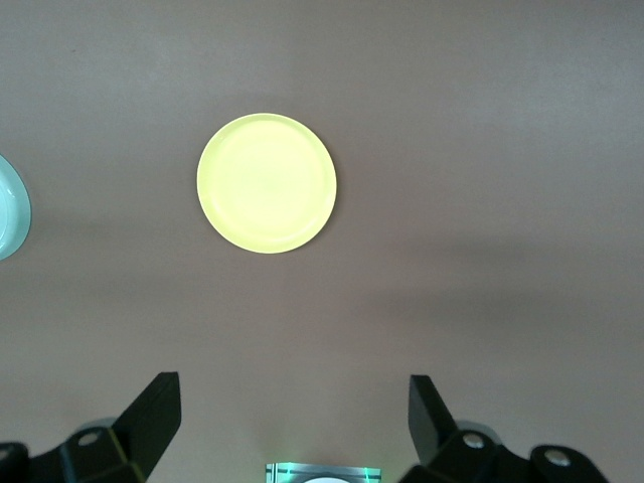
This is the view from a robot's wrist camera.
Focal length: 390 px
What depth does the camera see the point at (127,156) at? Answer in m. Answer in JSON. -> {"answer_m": 0.530}
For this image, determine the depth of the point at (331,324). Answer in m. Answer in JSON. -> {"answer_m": 0.581}
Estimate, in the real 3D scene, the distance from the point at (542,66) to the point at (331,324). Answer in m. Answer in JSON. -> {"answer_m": 0.448}
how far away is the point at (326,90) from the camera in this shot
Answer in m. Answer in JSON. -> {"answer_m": 0.506}
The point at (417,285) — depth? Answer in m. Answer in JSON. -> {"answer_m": 0.564}
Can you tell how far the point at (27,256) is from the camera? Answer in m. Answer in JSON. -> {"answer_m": 0.566}
